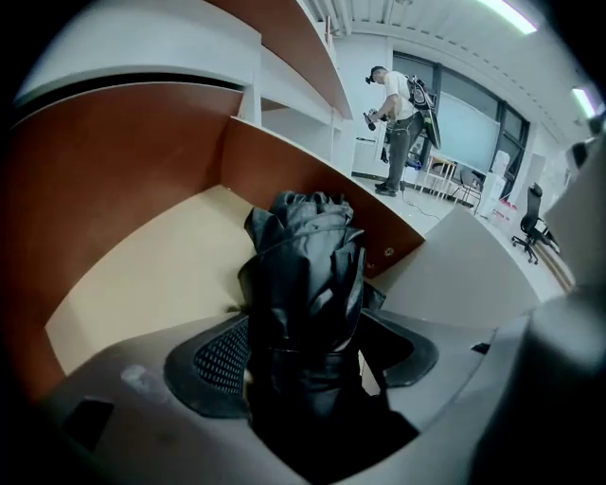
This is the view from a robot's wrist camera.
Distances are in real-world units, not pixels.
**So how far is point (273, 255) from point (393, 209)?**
The distance is about 4.9 inches.

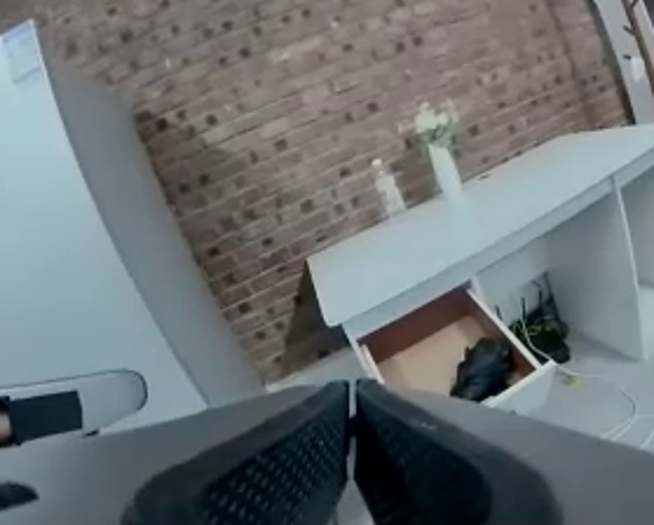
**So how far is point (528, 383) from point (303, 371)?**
The distance is about 35.8 inches.

